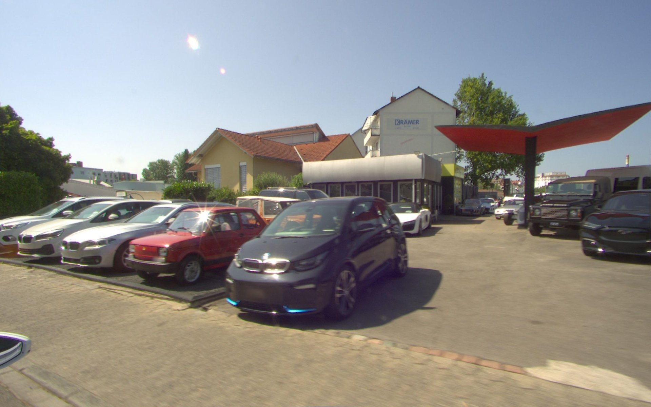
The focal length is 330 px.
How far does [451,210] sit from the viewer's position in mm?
27694

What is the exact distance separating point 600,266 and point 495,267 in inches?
94.1

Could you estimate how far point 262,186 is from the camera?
2043 centimetres

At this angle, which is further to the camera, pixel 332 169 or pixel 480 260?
pixel 332 169

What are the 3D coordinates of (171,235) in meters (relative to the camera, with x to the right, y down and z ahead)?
(-2.80, 0.46, 6.05)

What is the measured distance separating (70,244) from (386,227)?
6.54m

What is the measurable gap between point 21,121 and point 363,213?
19210mm

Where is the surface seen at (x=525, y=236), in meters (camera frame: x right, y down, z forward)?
(7.30, 0.96, 12.18)

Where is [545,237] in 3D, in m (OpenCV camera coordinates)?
(7.84, 0.96, 11.88)

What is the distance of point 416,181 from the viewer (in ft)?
59.2

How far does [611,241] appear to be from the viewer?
7.55 meters

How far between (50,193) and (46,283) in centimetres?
1337

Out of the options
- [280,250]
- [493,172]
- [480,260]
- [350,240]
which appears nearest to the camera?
[280,250]

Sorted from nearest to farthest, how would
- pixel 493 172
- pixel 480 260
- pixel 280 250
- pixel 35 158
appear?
pixel 280 250 < pixel 480 260 < pixel 35 158 < pixel 493 172

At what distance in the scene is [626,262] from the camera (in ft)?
25.3

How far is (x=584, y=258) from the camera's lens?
8.31m

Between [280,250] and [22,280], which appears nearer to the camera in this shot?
[280,250]

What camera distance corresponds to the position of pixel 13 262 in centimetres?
866

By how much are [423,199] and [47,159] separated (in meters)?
19.2

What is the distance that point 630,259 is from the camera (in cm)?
796

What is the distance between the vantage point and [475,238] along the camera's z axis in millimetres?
12215

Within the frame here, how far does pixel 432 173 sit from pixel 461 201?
573 inches

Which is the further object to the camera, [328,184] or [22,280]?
[328,184]
